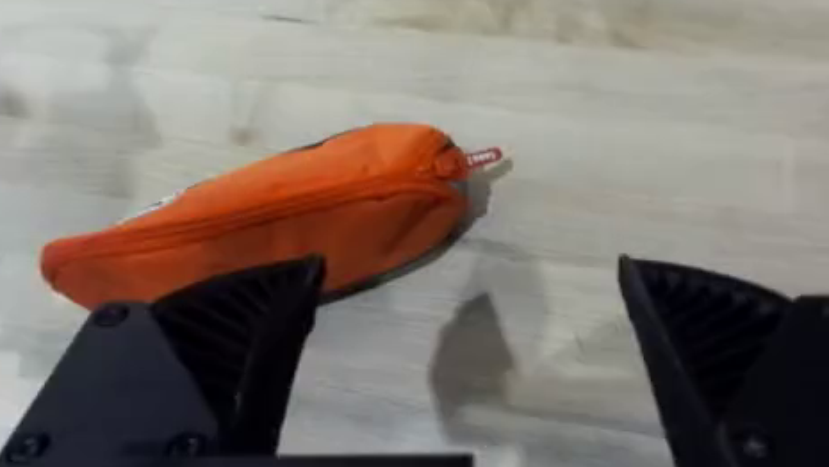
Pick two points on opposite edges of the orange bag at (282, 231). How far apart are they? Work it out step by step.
True span ~ 24.8 cm
Endpoints: (75, 301), (494, 161)
Span in the image = sqrt((494 - 75)**2 + (301 - 161)**2) = 442 px
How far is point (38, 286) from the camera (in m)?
0.428
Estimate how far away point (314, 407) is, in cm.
38.9
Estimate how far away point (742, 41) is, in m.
0.394
